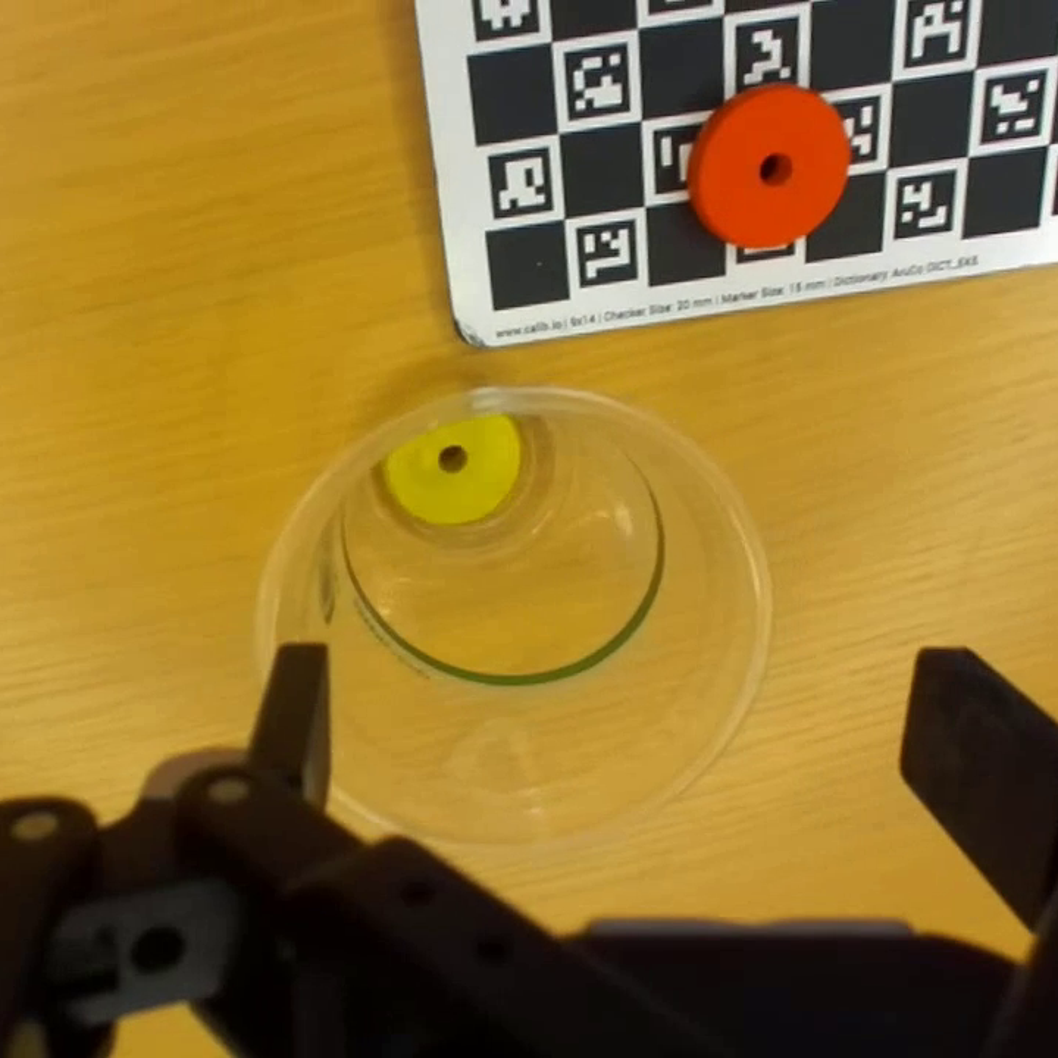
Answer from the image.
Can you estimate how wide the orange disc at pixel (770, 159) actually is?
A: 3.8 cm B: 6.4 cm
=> A: 3.8 cm
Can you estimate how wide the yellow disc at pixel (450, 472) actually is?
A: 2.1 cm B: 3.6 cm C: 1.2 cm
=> B: 3.6 cm
